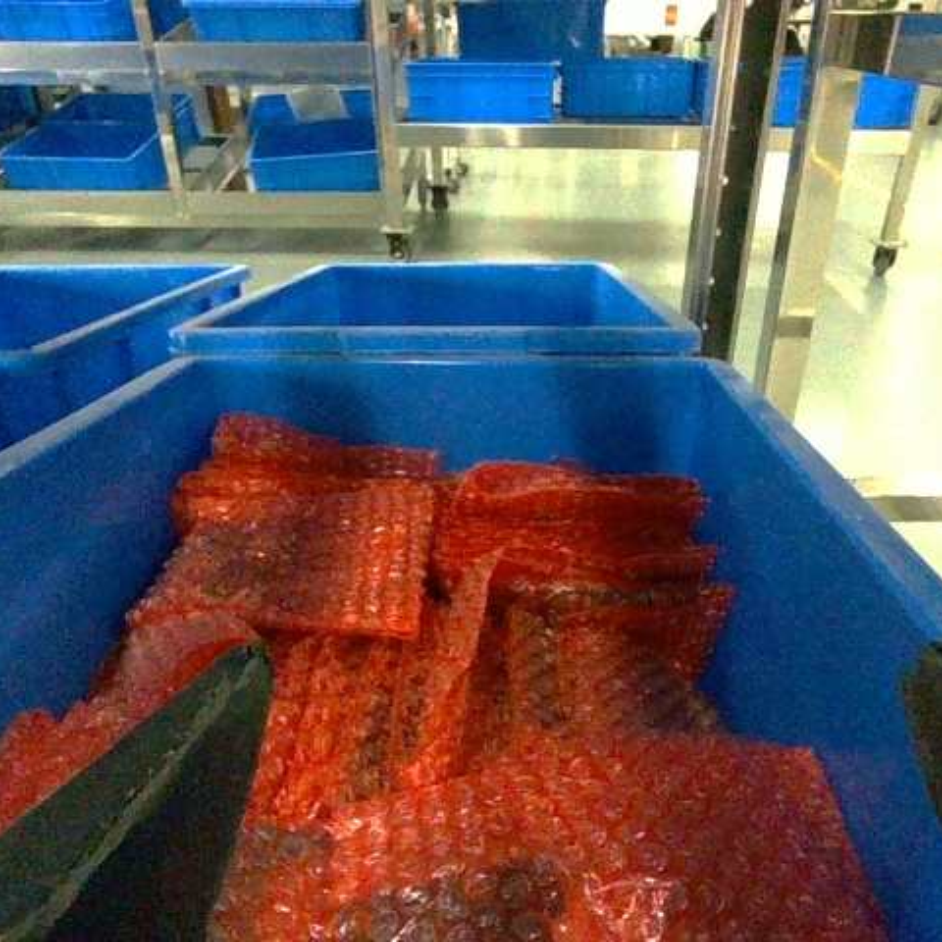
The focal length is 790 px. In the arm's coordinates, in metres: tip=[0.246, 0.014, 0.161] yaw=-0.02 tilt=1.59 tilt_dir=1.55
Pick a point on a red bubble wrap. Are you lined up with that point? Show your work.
Red bubble wrap: pixel (460, 650)
Where the gripper would land if lowered vertically: below the image
Gap right in the image ≈ -0.034 m
Gap up in the image ≈ 0.178 m
Image right, in the arm's axes = (cos(yaw), sin(yaw)) = (cos(-0.02), sin(-0.02)) = (1.000, -0.020)
Image up, in the arm's axes = (-sin(yaw), cos(yaw)) = (0.020, 1.000)
Move = gap right × image right + gap up × image up = -0.034 × (1.000, -0.020) + 0.178 × (0.020, 1.000) = (-0.030, 0.179) m
Goal = tip + move = (0.246, 0.014) + (-0.030, 0.179) = (0.216, 0.193) m
Length of the move = √((-0.030)² + 0.179²) = 0.181 m
Lined up (within 0.02 m)? 0.181 ≥ 0.02, so no
